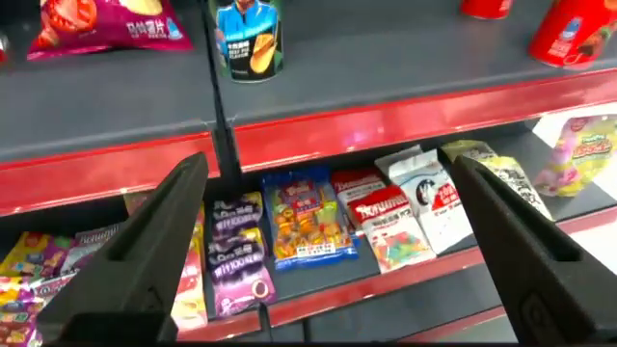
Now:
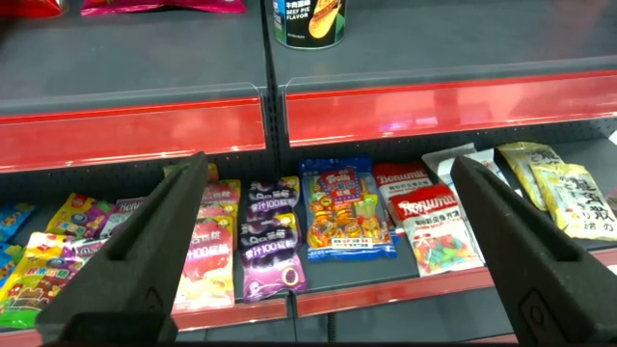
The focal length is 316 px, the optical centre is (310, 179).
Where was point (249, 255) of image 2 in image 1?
[218, 273]
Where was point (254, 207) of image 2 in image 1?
[219, 226]
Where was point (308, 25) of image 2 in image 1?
[250, 62]
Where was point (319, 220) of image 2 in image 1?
[283, 231]
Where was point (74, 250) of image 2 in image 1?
[33, 290]
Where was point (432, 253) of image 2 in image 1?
[390, 250]
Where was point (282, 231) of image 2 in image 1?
[249, 246]
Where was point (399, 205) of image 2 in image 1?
[357, 209]
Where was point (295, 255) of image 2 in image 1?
[263, 268]
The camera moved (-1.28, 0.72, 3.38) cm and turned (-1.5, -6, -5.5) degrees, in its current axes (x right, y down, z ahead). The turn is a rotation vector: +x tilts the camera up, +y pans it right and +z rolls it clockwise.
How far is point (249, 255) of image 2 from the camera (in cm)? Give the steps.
Match in image 1: (218, 273)
Lens distortion: small
Corrected for the turn = (218, 273) rotated by (1.5, 6, 5.5) degrees = (246, 254)
Shift in x = 246 - 249 = -3 px, too small to triangulate
Estimated depth: about 57.8 cm
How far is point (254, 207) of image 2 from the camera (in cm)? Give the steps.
Match in image 1: (219, 226)
Lens distortion: small
Corrected for the turn = (219, 226) rotated by (1.5, 6, 5.5) degrees = (251, 209)
Shift in x = 251 - 254 = -3 px, too small to triangulate
Estimated depth: about 65.0 cm
